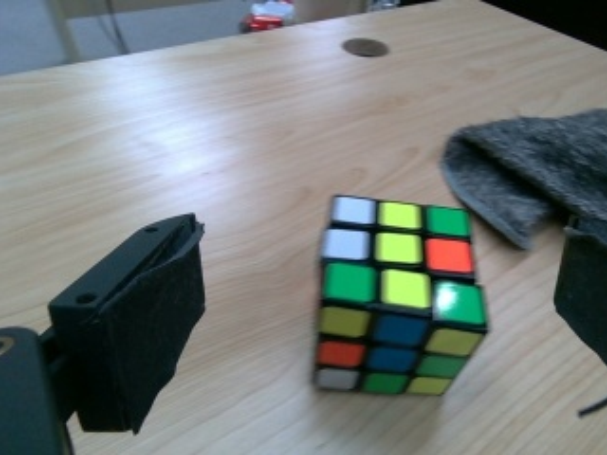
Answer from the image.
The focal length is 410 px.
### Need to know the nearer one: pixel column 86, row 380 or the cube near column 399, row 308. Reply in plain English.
Should be pixel column 86, row 380.

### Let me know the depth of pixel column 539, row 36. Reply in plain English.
About 0.459 metres.

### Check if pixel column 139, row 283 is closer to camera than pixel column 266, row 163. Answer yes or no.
yes

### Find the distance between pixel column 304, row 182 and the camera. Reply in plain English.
It's 0.261 metres away.

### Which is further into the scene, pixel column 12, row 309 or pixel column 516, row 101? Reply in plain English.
That would be pixel column 516, row 101.

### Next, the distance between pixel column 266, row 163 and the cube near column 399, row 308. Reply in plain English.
roughly 0.170 metres

